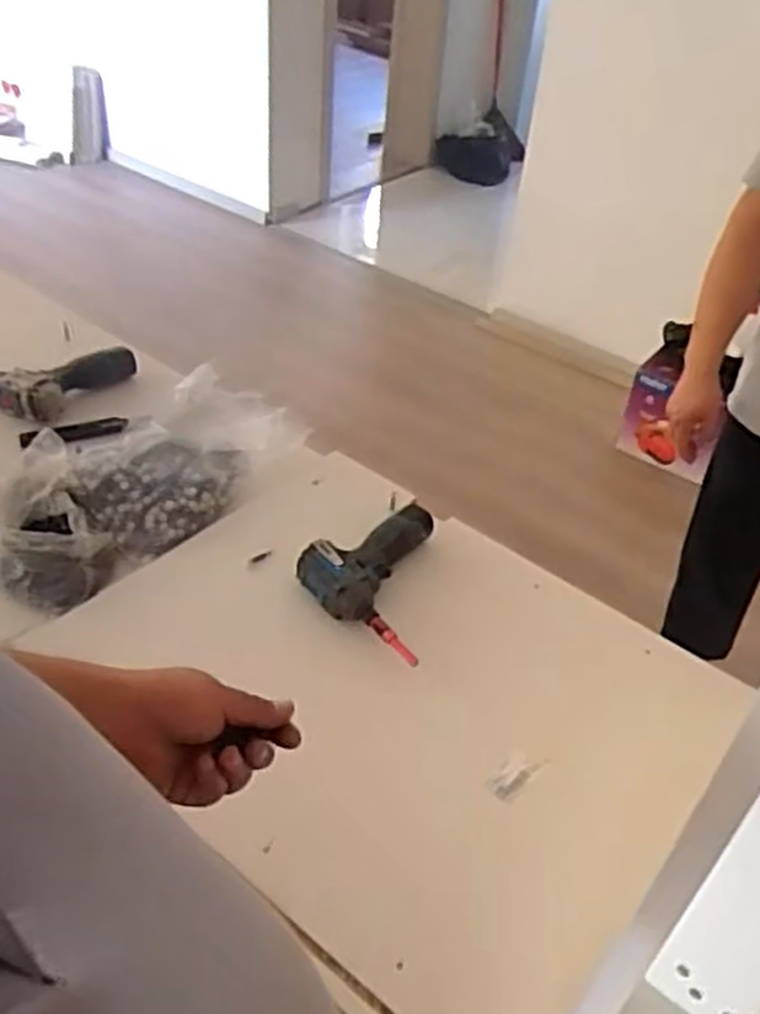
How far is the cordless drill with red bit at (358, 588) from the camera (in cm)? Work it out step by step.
Edge pixels: (411, 502), (411, 666)
Actual size ≈ 20.9 cm
Size in the image = 666 - 502 = 164 px
Focal length ≈ 890 px
Depth = focal length · actual size / size in the image = 890 · 20.9 / 164 = 113.4 cm
